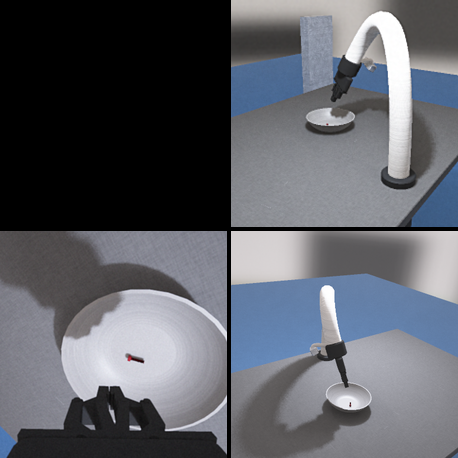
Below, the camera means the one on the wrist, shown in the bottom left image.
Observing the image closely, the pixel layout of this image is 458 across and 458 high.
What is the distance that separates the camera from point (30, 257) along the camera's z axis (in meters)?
0.22

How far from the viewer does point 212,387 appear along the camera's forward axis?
0.21 meters

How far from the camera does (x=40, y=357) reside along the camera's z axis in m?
0.29

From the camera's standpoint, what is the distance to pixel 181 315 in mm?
197

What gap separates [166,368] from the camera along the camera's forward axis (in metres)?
0.25

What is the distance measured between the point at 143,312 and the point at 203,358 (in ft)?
0.26

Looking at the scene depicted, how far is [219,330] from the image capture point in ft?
0.56

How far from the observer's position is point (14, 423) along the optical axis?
406mm

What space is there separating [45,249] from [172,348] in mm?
177

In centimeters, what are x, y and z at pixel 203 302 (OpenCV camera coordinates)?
(8.8, -4.1, 20.5)

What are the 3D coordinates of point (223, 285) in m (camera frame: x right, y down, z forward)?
(0.100, -0.054, 0.194)

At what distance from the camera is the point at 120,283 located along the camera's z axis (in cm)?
21.3

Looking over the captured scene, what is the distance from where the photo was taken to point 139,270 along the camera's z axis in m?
0.20

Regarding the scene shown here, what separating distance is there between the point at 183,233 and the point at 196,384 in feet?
0.50

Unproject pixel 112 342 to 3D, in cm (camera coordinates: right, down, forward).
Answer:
(-0.2, -0.3, 24.7)
